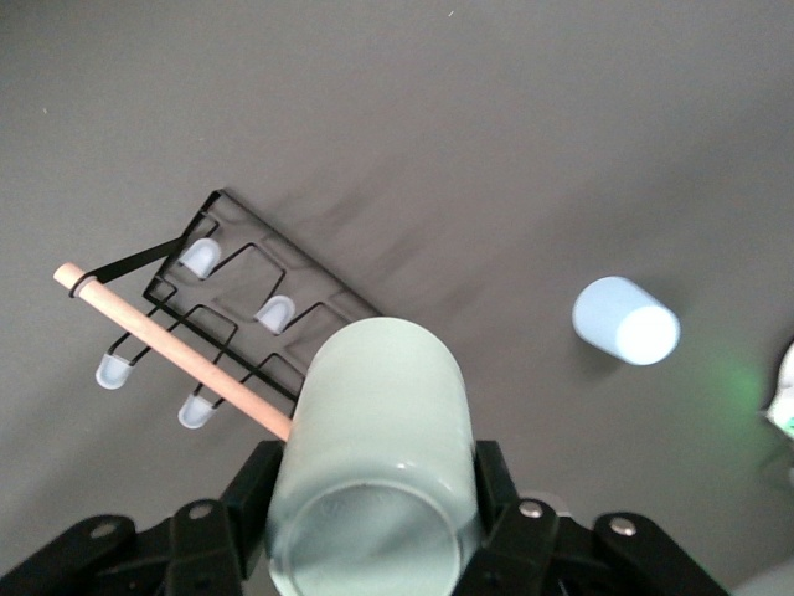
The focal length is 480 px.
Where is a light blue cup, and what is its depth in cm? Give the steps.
Location: (624, 322)
Endpoints: (578, 294), (674, 349)
Size in the image = sqrt((674 - 578)^2 + (349 - 294)^2) = 111 px
Real size: about 10.6 cm
Distance = focal length * real size / size in the image = 480 * 10.6 / 111 = 45.8 cm
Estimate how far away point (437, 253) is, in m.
0.481
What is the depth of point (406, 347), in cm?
16.8
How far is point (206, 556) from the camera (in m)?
0.091
